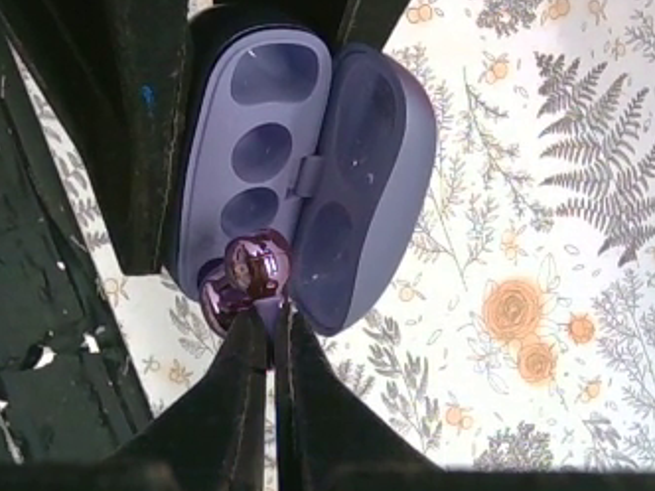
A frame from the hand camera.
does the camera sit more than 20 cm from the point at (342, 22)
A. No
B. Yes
A. No

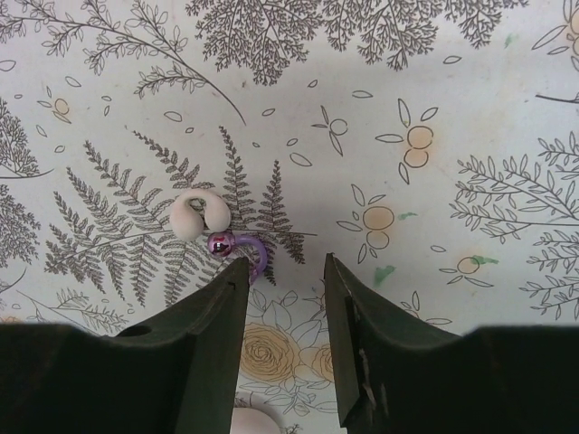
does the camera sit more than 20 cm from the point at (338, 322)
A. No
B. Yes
A. No

